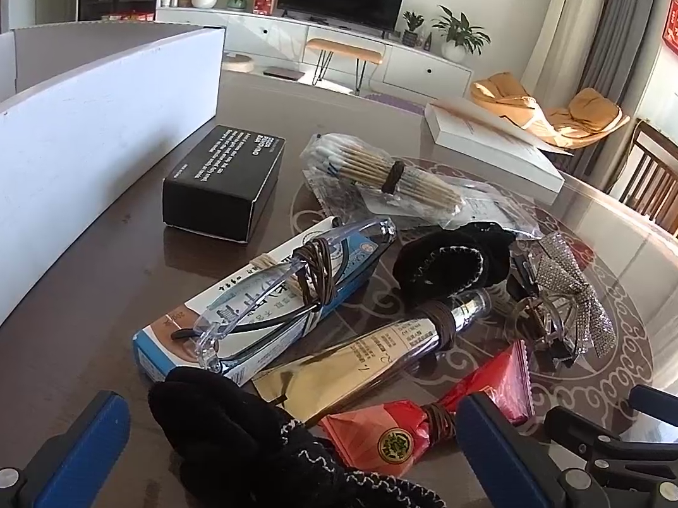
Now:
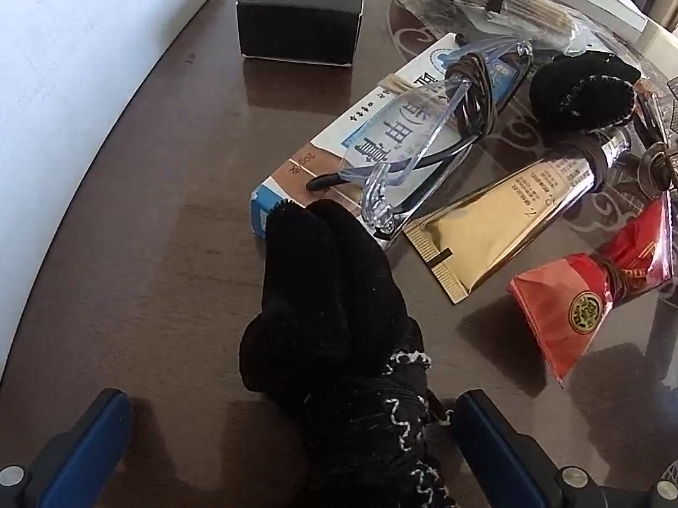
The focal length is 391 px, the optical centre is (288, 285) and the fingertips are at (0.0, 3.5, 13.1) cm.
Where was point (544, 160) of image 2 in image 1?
[391, 324]
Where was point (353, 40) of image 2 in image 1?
[246, 222]
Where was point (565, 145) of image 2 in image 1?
[416, 310]
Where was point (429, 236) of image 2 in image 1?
[270, 384]
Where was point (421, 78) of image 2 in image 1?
[288, 258]
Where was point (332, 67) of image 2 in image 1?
[230, 242]
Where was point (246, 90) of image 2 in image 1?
[162, 252]
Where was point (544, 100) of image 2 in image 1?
[400, 272]
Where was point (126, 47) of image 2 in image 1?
[78, 198]
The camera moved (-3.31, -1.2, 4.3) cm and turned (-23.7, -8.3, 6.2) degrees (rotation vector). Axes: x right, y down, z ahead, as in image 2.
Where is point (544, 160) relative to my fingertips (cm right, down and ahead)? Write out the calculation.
Match in image 1: (391, 324)
Lens distortion: too large to triangulate
Depth ≈ 13.6 cm
Right of the camera ≈ 11.0 cm
Down from the camera ≈ -5.4 cm
From the fingertips = (right, down, depth) - fingertips = (11.0, -5.4, 13.6) - (0.0, 3.5, 13.1) = (11.0, -8.9, 0.5) cm
Would closing now pinch that exact spot? no
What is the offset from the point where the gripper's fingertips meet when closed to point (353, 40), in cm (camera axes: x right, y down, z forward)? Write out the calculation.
Match in image 1: (246, 222)
Lens distortion: too large to triangulate
Depth ≈ 15.9 cm
Right of the camera ≈ 3.1 cm
Down from the camera ≈ -11.7 cm
From the fingertips = (right, down, depth) - fingertips = (3.1, -11.7, 15.9) - (0.0, 3.5, 13.1) = (3.1, -15.2, 2.8) cm
Would closing now pinch that exact spot? no
